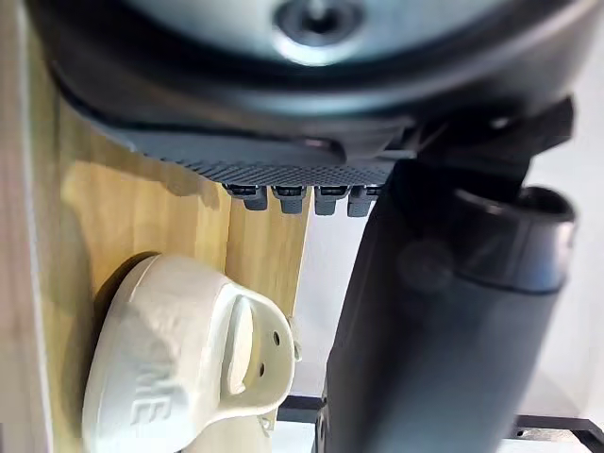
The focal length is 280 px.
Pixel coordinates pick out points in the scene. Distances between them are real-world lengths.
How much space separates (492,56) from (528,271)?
0.112ft

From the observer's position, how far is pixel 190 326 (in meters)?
0.104

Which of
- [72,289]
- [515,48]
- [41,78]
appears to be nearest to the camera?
[515,48]

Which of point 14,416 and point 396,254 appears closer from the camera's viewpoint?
point 396,254

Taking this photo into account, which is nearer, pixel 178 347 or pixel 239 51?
pixel 239 51

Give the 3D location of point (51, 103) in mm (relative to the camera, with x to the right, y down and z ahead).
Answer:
(-64, -33, 68)

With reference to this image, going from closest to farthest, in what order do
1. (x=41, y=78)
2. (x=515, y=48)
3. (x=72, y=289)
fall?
(x=515, y=48) → (x=41, y=78) → (x=72, y=289)

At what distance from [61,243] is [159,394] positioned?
0.189ft

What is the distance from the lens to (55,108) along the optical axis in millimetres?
69

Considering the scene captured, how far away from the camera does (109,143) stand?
8.8cm

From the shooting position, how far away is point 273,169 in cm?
7.0

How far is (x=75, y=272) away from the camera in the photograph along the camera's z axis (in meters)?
0.088

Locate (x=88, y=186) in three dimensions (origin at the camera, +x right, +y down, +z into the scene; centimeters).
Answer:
(-6.8, -1.6, 8.6)

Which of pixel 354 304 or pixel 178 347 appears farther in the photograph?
pixel 178 347

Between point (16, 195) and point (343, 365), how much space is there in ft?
0.288

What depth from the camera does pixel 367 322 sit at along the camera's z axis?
0.197ft

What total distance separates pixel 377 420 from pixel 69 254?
9.7cm

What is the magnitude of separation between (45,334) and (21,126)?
57 millimetres

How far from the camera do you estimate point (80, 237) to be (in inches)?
3.45

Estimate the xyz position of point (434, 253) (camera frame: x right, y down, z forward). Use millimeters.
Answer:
(22, 3, 50)

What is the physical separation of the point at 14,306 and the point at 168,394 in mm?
52

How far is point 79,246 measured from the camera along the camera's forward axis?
3.47 inches

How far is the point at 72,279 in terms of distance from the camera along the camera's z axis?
0.287ft
